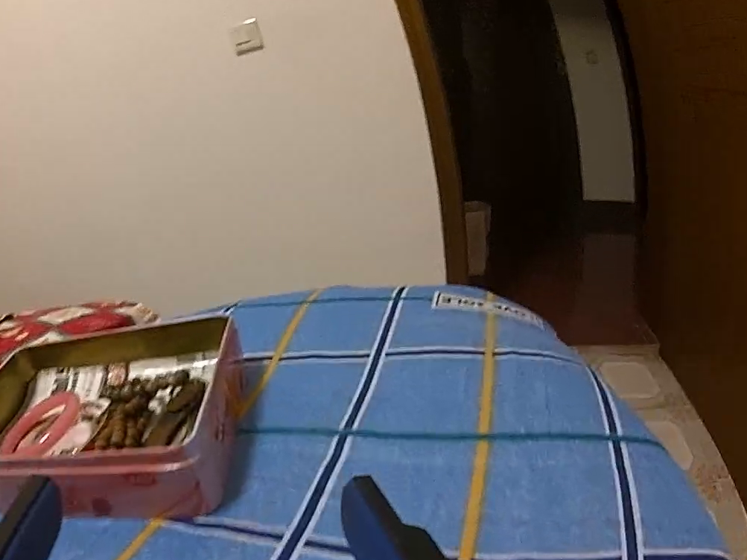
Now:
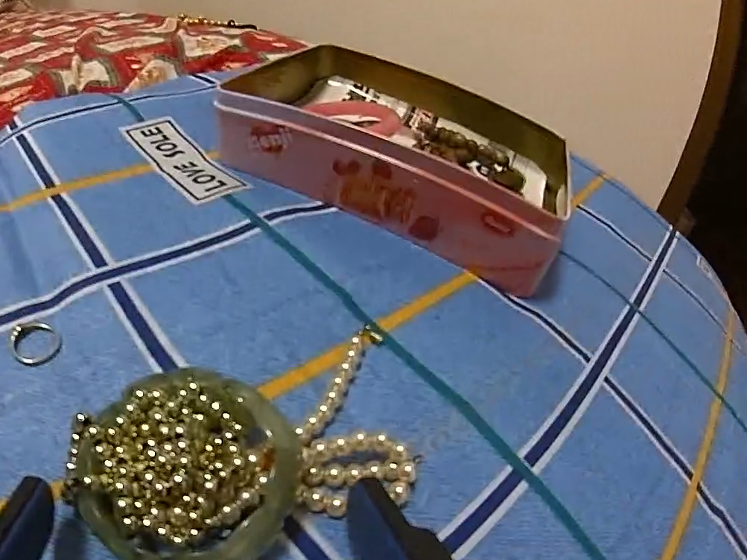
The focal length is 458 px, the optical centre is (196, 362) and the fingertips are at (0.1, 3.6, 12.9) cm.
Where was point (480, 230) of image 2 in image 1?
[134, 490]
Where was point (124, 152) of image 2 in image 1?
out of view
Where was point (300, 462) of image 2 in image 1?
out of view
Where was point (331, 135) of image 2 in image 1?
[5, 470]
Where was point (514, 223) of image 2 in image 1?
[150, 473]
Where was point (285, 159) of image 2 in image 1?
out of view
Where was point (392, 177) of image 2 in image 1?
[57, 483]
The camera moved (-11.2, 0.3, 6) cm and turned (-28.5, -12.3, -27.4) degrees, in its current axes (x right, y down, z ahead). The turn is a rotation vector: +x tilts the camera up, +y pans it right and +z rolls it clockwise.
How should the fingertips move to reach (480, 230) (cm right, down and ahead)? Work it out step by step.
Match in image 1: (134, 490)
Lens distortion: too large to triangulate
Depth by eye ~ 17.3 cm
Right of the camera ~ 13.0 cm
Down from the camera ~ -6.0 cm
Offset = (right, down, depth) - fingertips = (13.0, -6.0, 17.3) - (0.1, 3.6, 12.9) = (12.9, -9.6, 4.4) cm
Would closing now pinch that exact spot? no
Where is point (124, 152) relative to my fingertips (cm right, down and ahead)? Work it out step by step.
Match in image 1: out of view, so can't triangulate
Depth by eye ~ 25.2 cm
Right of the camera ~ -4.3 cm
Down from the camera ~ -12.7 cm
Offset = (right, down, depth) - fingertips = (-4.3, -12.7, 25.2) - (0.1, 3.6, 12.9) = (-4.4, -16.3, 12.3) cm
Would closing now pinch that exact spot? no
